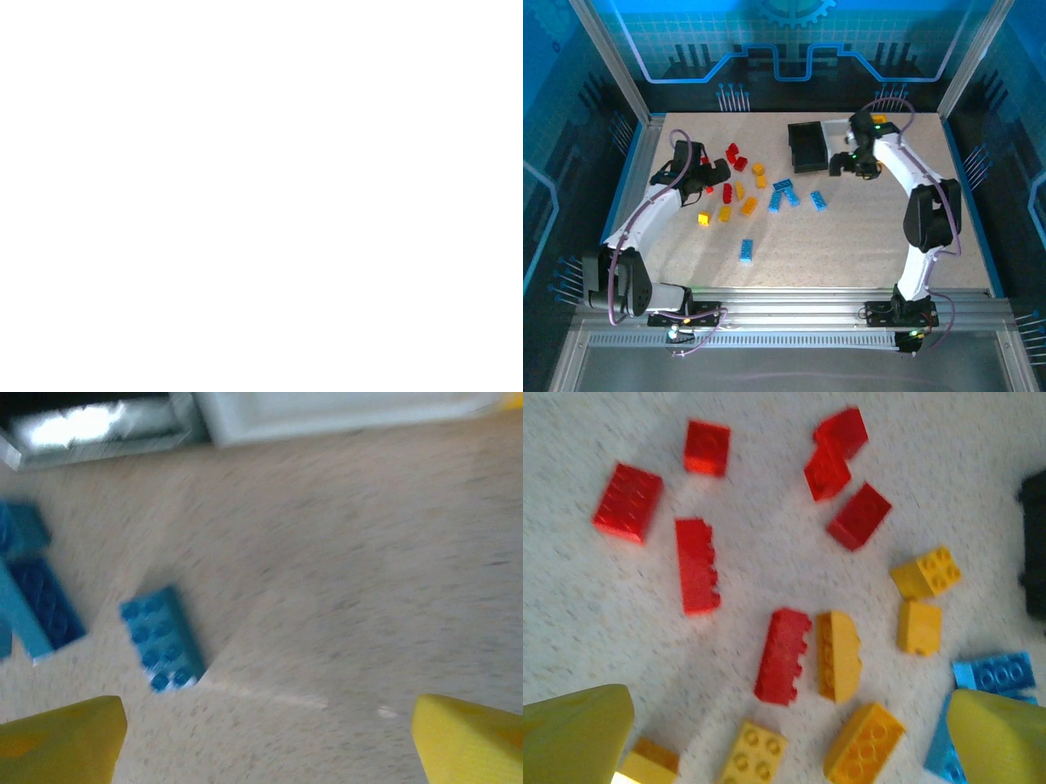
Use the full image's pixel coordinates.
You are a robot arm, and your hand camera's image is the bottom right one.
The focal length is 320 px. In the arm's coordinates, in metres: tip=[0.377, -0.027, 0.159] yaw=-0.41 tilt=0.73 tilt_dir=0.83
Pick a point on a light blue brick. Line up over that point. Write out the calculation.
Light blue brick: pixel (995, 672)
Spot straight below the gripper: (733, 675)
Error right in the image: about 0.215 m
Error up in the image: about 0.001 m
Image right, in the arm's axes = (cos(yaw), sin(yaw)) = (cos(-0.41), sin(-0.41)) = (0.917, -0.399)
Image up, in the arm's axes = (-sin(yaw), cos(yaw)) = (0.399, 0.917)
Move = error right * image right + error up * image up = 0.215 * (0.917, -0.399) + 0.001 * (0.399, 0.917) = (0.198, -0.085) m
Target = tip + move = (0.377, -0.027) + (0.198, -0.085) = (0.575, -0.112) m
Length of the move = sqrt(0.198^2 + (-0.085)^2) = 0.215 m
Lined up before moving (within 0.02 m)? 0.215 >= 0.02, so no
